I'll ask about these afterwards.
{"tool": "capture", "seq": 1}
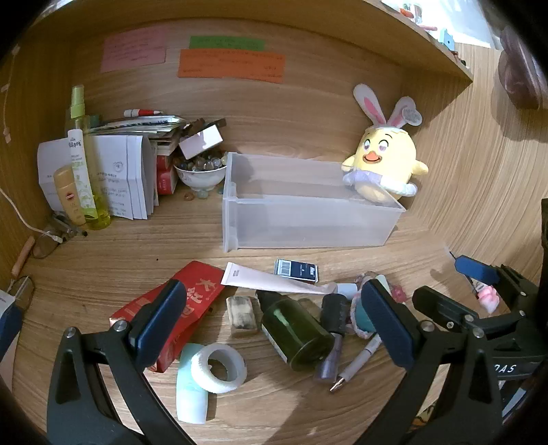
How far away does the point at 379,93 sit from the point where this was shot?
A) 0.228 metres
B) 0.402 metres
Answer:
B
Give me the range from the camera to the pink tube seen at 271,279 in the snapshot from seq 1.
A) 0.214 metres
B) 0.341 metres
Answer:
A
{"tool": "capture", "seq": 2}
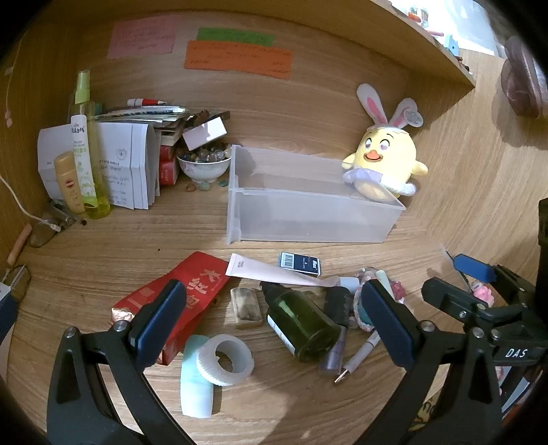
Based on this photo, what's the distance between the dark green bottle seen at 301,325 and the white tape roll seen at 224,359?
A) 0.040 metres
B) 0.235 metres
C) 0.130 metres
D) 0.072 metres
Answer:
D
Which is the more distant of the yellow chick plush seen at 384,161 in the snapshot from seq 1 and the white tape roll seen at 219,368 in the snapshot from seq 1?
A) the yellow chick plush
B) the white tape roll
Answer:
A
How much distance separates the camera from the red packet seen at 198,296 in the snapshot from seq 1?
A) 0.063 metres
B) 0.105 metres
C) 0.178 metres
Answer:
C
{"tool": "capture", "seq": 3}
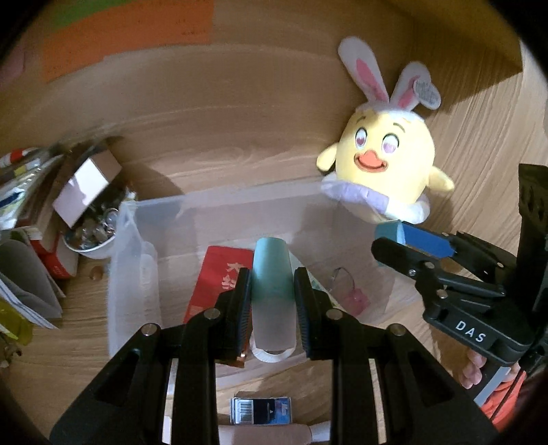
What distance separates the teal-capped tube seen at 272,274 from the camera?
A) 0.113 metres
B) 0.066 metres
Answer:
A
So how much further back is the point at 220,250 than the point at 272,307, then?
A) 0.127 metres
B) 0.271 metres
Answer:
A
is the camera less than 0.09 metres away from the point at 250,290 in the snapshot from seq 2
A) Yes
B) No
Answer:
B
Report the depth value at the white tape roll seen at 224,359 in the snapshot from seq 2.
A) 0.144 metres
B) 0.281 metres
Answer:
A
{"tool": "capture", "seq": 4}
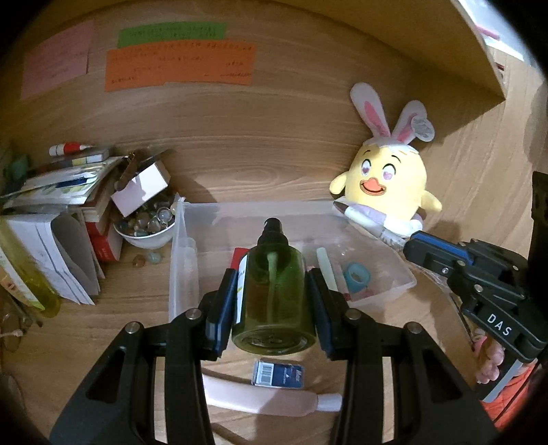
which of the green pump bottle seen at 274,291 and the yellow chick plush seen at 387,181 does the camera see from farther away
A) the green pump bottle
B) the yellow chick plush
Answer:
B
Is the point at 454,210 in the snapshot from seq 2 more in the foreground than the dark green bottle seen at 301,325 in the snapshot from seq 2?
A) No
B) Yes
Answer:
A
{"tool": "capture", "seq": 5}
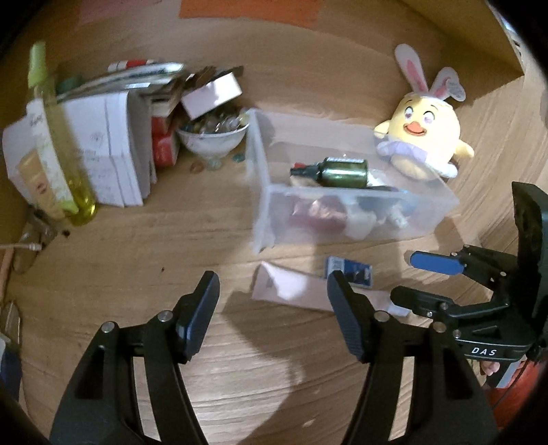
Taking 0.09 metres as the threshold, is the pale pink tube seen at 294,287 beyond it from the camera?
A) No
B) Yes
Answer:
B
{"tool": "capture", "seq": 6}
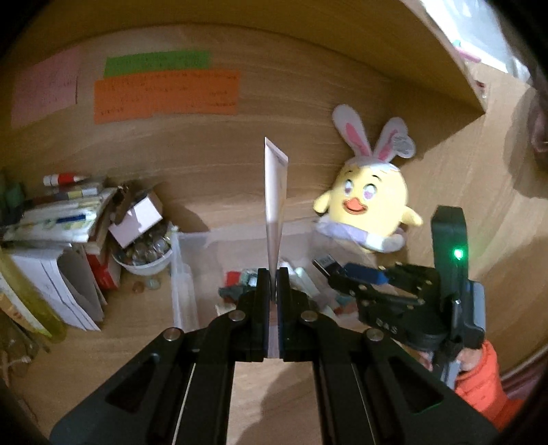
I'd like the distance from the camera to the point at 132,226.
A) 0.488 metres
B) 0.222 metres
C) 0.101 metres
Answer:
B
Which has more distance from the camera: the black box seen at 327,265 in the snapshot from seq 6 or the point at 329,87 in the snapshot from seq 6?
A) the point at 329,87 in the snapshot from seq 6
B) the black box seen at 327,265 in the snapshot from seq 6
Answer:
A
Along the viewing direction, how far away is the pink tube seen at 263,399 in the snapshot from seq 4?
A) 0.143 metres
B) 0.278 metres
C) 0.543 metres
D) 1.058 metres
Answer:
A
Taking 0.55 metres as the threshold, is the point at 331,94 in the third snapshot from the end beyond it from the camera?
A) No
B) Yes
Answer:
A
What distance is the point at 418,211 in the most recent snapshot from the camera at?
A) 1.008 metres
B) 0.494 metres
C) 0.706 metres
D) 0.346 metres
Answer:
D
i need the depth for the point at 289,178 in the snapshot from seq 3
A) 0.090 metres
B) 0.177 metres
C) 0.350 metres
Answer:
C
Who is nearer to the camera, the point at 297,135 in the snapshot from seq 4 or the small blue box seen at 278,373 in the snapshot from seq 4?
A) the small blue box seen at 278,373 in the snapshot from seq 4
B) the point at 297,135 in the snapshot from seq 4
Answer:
A
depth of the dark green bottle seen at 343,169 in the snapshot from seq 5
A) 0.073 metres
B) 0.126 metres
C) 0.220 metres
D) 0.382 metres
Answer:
C
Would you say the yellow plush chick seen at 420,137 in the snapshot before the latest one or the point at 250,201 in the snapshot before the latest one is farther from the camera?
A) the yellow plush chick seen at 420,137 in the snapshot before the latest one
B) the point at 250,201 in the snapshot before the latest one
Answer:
A
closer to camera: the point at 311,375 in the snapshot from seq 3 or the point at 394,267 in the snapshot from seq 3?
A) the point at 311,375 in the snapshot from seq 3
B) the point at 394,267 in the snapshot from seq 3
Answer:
B
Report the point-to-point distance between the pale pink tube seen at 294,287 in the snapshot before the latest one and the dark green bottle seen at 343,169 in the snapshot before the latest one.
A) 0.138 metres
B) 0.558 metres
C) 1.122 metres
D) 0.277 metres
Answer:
A
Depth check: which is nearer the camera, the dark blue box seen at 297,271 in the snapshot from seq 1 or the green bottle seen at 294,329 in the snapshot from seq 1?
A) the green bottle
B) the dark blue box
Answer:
A
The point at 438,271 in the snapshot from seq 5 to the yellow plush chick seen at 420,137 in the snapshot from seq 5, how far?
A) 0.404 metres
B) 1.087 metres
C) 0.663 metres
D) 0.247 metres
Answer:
D
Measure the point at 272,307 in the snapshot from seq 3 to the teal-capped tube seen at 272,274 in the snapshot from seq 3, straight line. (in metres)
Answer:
0.019 metres.
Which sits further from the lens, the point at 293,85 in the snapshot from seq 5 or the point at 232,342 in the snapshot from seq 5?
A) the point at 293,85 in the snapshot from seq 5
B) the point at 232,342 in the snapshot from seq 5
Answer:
A
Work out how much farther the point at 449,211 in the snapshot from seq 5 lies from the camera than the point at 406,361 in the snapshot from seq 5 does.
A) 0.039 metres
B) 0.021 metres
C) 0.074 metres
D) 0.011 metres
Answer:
C
